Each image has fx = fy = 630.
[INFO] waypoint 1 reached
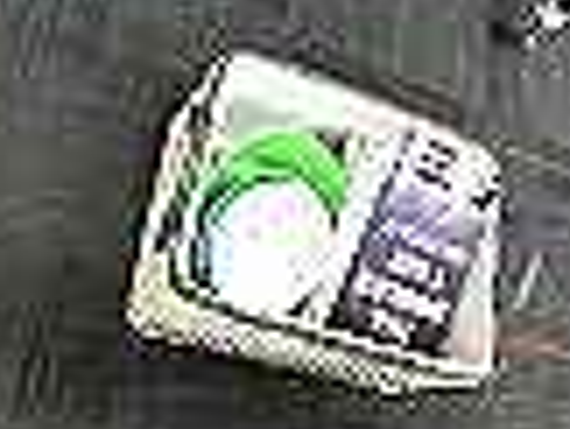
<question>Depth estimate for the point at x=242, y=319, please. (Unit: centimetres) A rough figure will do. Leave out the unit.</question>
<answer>60</answer>
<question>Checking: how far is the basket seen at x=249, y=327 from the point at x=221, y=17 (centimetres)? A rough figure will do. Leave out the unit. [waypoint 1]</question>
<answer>48</answer>
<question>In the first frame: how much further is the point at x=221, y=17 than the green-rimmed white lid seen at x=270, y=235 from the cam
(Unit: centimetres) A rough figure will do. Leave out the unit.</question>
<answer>23</answer>
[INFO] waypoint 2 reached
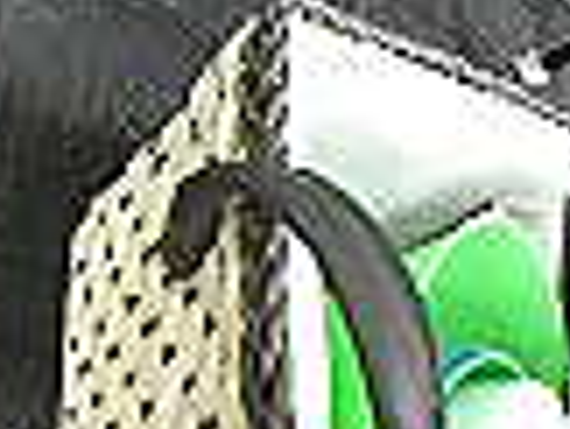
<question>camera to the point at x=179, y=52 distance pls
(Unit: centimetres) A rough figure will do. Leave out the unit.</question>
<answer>61</answer>
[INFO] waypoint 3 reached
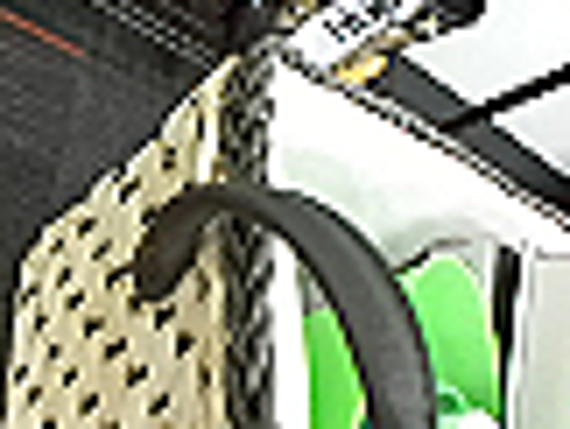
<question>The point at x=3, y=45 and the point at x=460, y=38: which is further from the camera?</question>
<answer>point at x=460, y=38</answer>
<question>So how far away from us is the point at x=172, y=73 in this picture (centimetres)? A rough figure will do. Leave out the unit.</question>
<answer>107</answer>
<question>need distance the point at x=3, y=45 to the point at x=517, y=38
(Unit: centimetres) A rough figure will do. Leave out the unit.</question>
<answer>106</answer>
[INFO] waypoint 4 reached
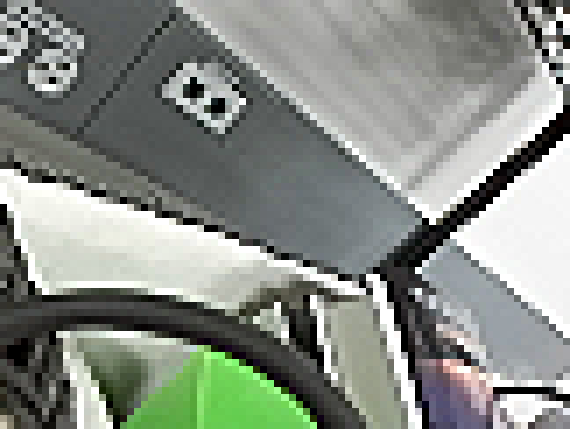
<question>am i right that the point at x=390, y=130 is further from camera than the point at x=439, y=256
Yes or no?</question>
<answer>No.</answer>
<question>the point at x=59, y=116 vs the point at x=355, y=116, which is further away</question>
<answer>point at x=355, y=116</answer>
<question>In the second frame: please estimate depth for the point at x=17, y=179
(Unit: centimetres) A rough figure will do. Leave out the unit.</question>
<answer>47</answer>
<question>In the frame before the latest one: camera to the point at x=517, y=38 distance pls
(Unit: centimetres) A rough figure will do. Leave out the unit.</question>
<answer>142</answer>
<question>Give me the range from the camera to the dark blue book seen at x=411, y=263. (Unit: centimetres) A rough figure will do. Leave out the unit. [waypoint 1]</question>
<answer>72</answer>
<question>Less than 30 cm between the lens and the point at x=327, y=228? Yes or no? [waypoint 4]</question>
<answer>No.</answer>
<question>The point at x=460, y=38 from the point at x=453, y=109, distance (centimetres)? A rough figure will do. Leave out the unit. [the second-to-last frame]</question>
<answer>21</answer>
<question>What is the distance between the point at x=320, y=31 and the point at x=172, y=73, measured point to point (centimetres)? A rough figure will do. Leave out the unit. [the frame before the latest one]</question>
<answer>34</answer>
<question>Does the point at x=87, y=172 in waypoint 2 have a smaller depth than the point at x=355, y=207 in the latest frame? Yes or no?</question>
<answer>Yes.</answer>
